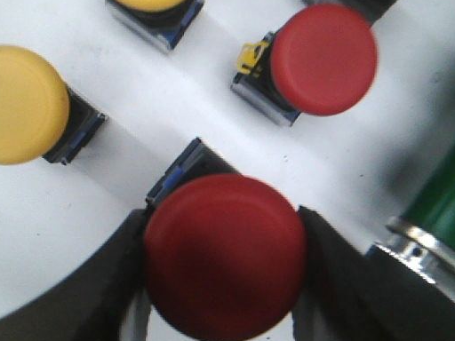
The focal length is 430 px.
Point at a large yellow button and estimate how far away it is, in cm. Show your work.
Position in the image: (6, 97)
Edge pixels: (6, 46), (6, 163)
Apparent span = 163 - 46 = 117 px
True span ≈ 3.8 cm
Depth = focal length · true span / apparent span = 430 · 3.8 / 117 = 14.0 cm
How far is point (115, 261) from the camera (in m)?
0.092
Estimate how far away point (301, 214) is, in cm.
12.4
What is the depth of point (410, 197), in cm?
23.5
